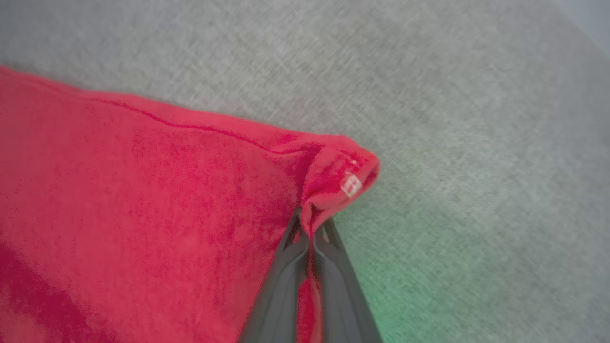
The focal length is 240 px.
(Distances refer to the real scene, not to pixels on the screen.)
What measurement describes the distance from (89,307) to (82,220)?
0.037m

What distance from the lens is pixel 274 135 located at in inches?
4.07

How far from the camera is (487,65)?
0.121m

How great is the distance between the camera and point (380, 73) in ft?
0.375

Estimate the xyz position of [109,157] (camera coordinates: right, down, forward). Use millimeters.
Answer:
(-83, -6, 99)

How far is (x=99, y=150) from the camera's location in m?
0.099

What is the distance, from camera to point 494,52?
4.81 inches

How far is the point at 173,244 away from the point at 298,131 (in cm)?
7.3

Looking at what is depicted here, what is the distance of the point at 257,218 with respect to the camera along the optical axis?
102 mm

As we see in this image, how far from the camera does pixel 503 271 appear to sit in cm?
11.1

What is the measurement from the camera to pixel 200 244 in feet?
0.329

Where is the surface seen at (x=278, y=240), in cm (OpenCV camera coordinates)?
(-1.1, 3.0, 10.2)

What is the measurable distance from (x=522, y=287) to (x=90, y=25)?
24.5cm

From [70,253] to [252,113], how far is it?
0.097 metres

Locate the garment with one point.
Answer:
(333, 176)
